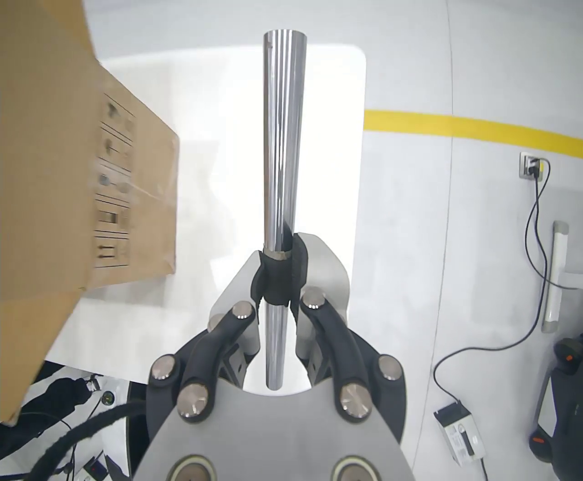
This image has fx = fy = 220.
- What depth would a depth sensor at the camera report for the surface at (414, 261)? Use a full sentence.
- Looking through the camera, the surface at (414, 261) is about 0.88 m away.
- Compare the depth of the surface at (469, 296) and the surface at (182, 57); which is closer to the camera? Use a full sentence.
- Looking at the surface at (469, 296) and the surface at (182, 57), the camera sits closer to the surface at (182, 57).
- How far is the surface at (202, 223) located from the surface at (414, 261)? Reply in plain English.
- Straight-line distance, the surface at (202, 223) to the surface at (414, 261): 0.86 m.
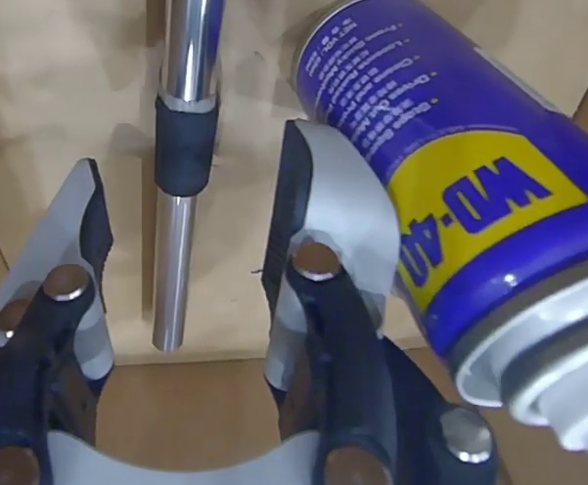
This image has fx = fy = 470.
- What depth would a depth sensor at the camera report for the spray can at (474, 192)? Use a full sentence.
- Looking through the camera, the spray can at (474, 192) is about 0.09 m away.
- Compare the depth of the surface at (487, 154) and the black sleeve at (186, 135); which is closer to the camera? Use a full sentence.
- Looking at the surface at (487, 154) and the black sleeve at (186, 135), the camera sits closer to the surface at (487, 154).
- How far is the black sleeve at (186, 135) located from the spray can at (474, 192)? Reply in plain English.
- Straight-line distance, the black sleeve at (186, 135) to the spray can at (474, 192): 0.08 m.
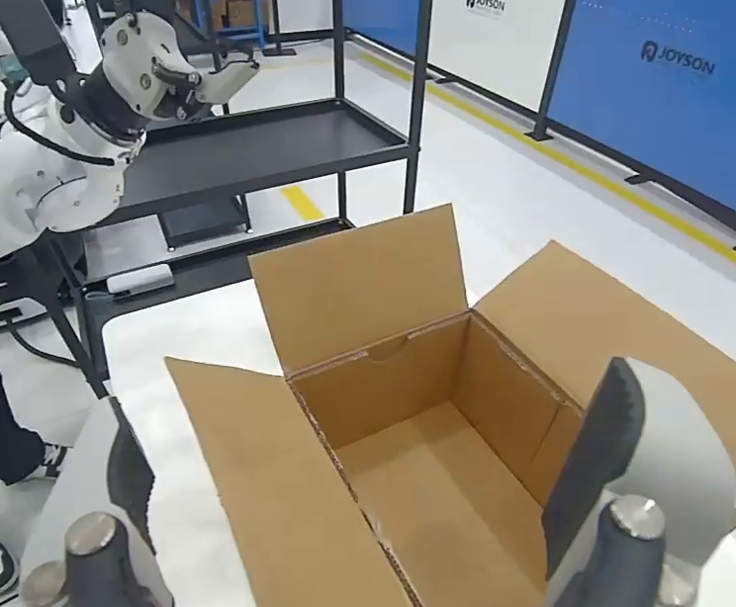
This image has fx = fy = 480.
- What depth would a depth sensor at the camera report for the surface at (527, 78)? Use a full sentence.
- Looking through the camera, the surface at (527, 78) is about 3.10 m away.
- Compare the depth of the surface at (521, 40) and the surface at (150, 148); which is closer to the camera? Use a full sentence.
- Looking at the surface at (521, 40) and the surface at (150, 148), the camera sits closer to the surface at (150, 148).
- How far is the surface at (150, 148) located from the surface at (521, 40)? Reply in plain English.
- Straight-line distance, the surface at (150, 148) to the surface at (521, 40): 2.81 m.
